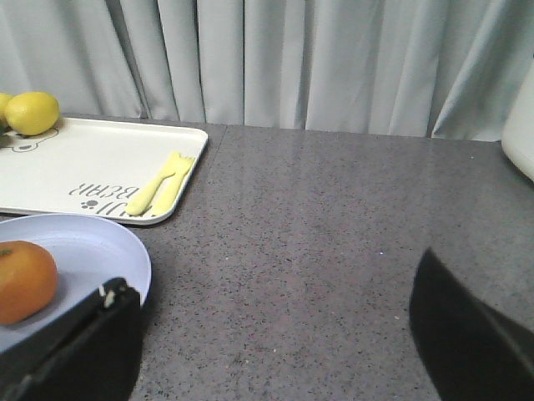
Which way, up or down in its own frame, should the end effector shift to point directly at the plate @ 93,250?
Down
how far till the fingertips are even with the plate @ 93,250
289 mm
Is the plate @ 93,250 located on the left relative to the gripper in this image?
Yes
